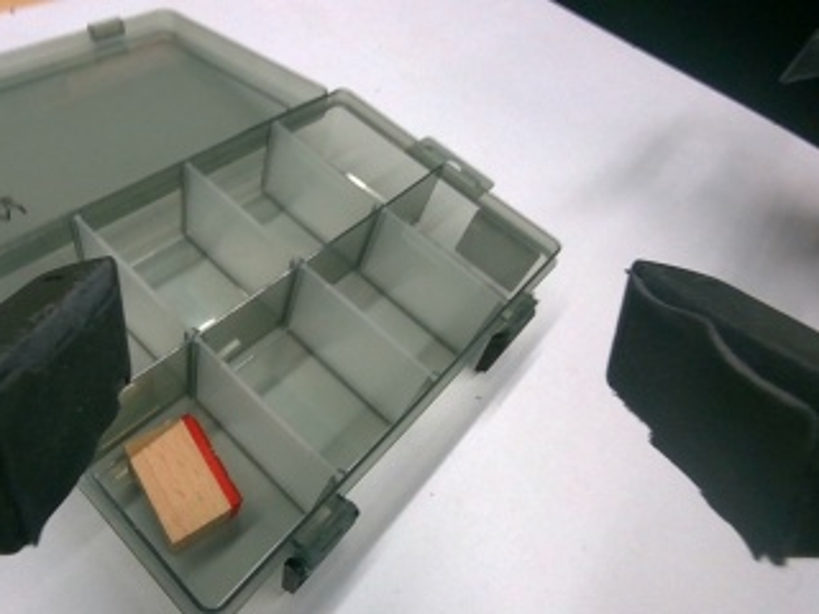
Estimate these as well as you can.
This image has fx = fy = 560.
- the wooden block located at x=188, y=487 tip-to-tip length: 3.5 cm.
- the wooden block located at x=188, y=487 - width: 2.2 cm.
